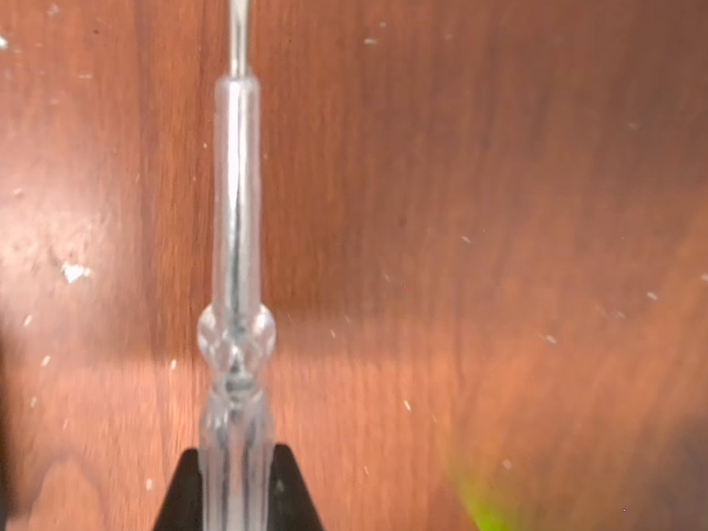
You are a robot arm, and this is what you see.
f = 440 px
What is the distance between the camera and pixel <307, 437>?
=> approx. 14.6 cm
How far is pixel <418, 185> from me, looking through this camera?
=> approx. 12.5 cm
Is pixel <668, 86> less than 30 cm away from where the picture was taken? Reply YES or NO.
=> YES
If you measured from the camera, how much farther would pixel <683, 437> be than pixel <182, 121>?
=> approx. 9.8 cm
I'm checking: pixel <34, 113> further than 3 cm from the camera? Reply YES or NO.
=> YES
